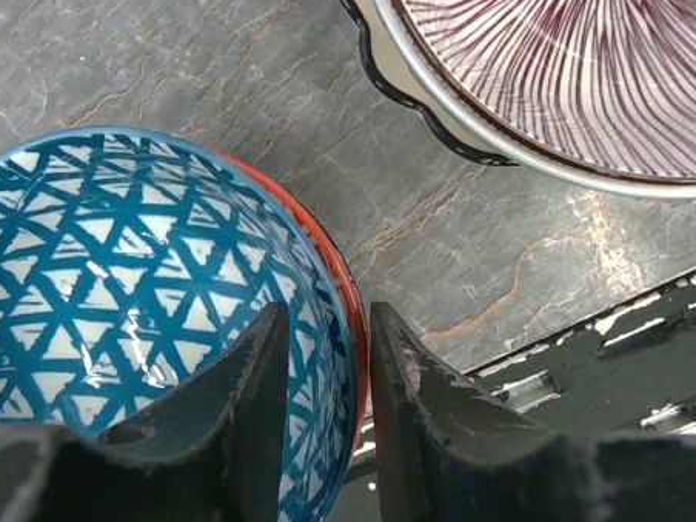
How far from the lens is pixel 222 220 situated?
0.167 metres

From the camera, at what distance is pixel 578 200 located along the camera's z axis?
21.8cm

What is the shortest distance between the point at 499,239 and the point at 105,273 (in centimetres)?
13.7

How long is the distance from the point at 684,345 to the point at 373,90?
146 mm

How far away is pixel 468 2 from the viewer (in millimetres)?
132

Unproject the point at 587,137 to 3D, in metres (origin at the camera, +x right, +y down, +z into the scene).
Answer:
(0.046, -0.024, 0.115)

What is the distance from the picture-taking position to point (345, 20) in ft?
0.731

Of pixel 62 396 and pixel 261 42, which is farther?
pixel 261 42

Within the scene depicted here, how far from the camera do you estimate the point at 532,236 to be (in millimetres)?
222

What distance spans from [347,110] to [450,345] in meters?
0.097

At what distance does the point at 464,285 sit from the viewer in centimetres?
22.7

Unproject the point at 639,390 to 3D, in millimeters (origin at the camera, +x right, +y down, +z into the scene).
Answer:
(106, 47, 221)

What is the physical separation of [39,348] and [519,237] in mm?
164

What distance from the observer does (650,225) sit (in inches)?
8.50

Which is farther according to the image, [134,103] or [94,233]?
[134,103]

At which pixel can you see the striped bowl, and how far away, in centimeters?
(604, 10), 14.0 centimeters

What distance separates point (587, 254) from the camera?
220 millimetres

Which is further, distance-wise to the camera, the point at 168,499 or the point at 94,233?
the point at 94,233
